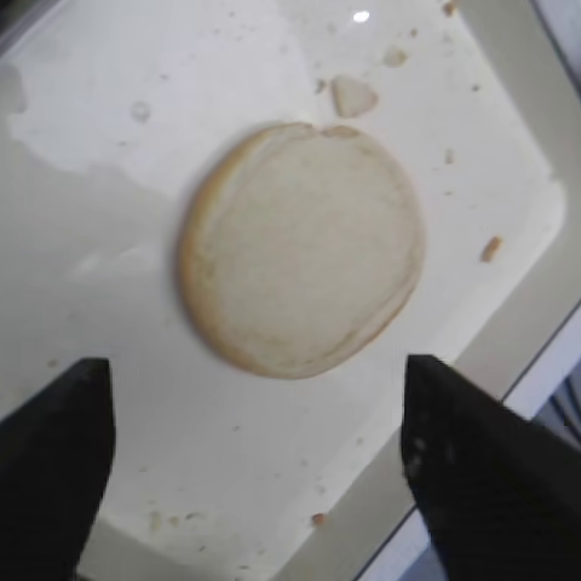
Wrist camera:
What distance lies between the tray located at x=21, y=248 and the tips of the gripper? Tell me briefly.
About 3.8 inches from the tray located at x=21, y=248.
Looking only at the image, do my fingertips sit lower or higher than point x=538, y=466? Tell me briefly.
In the image, the fingertips appear higher than point x=538, y=466.
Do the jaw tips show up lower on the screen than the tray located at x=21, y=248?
Yes.
